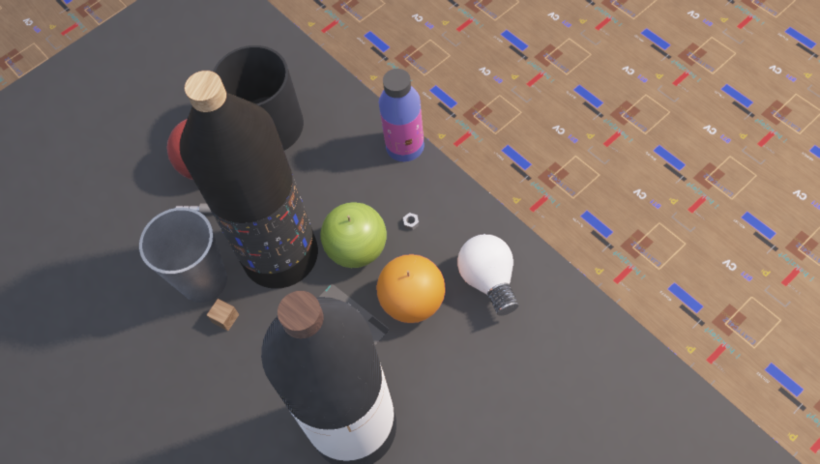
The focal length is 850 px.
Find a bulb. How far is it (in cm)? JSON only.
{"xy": [489, 271], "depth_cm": 88.1}
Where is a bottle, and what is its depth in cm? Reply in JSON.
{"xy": [330, 377], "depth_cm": 62.8}
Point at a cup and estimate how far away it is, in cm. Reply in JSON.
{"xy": [182, 248], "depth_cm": 93.2}
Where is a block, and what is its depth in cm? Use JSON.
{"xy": [222, 314], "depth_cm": 90.9}
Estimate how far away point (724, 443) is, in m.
0.83
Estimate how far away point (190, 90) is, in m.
0.69
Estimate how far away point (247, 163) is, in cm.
73.4
